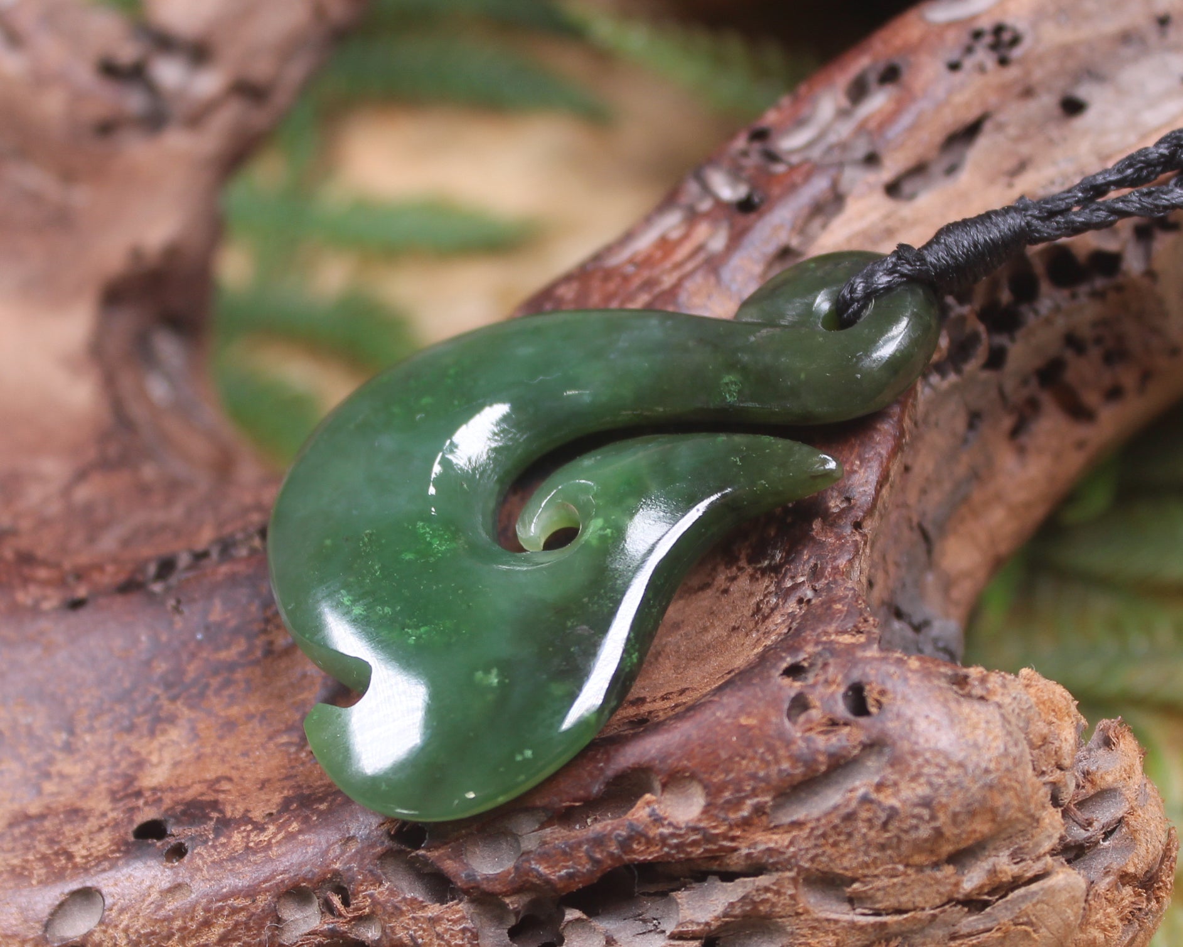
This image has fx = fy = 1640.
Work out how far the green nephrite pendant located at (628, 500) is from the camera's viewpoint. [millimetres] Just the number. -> 96
